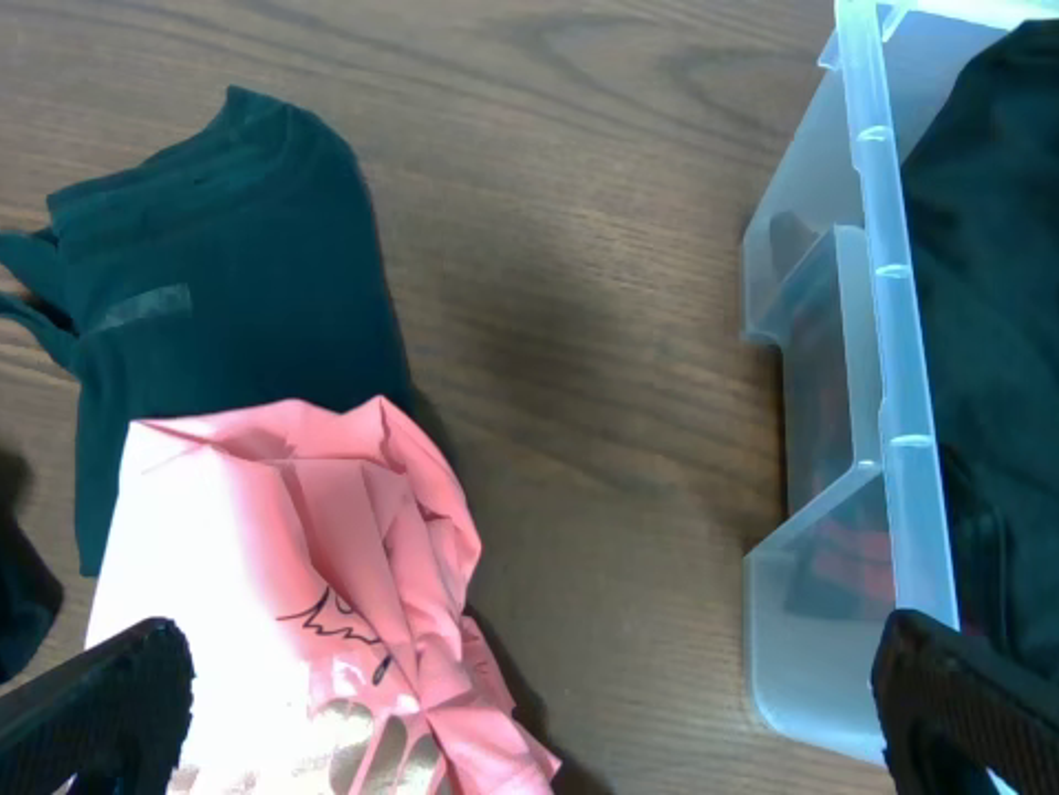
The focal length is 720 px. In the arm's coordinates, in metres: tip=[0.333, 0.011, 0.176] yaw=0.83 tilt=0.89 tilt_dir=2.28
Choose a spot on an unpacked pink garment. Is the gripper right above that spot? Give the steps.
Unpacked pink garment: pixel (294, 537)
Going straight down, the gripper lands at: (445, 692)
Error right in the image ~ -0.048 m
Error up in the image ~ 0.041 m
Image right, in the arm's axes = (cos(yaw), sin(yaw)) = (cos(0.83), sin(0.83)) = (0.675, 0.738)
Image up, in the arm's axes = (-sin(yaw), cos(yaw)) = (-0.738, 0.675)
Move = error right * image right + error up * image up = -0.048 * (0.675, 0.738) + 0.041 * (-0.738, 0.675) = (-0.063, -0.008) m
Target = tip + move = (0.333, 0.011) + (-0.063, -0.008) = (0.270, 0.003) m
Length of the move = sqrt((-0.063)**2 + (-0.008)**2) = 0.064 m
Lined up (within 0.02 m)? 0.064 >= 0.02, so no
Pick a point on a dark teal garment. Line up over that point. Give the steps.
Dark teal garment: pixel (199, 268)
Going straight down, the gripper lands at: (445, 692)
Error right in the image ~ -0.104 m
Error up in the image ~ 0.155 m
Image right, in the arm's axes = (cos(yaw), sin(yaw)) = (cos(0.83), sin(0.83)) = (0.675, 0.738)
Image up, in the arm's axes = (-sin(yaw), cos(yaw)) = (-0.738, 0.675)
Move = error right * image right + error up * image up = -0.104 * (0.675, 0.738) + 0.155 * (-0.738, 0.675) = (-0.185, 0.028) m
Target = tip + move = (0.333, 0.011) + (-0.185, 0.028) = (0.148, 0.039) m
Length of the move = sqrt((-0.185)**2 + 0.028**2) = 0.187 m
Lined up before the move (within 0.02 m)? 0.187 >= 0.02, so no
